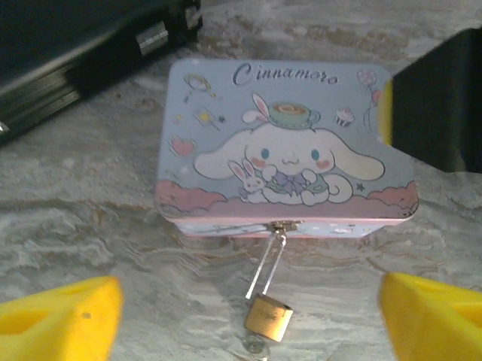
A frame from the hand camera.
Relative to the hand, does the latch at (282,225) fall on the left or right? Right, I think.
Which do the jaws come closer to, the padlock at (268,317) or the black case at (75,53)? The padlock is nearest.
How far is the Cinnamoroll tin box at (282,143) from the end of the gripper fingers (centimeters)? I estimate 13.1 cm.
How far is the latch at (282,225) in front of your fingers, counting only the gripper's forward direction (centimeters)? 10.2 cm or so.
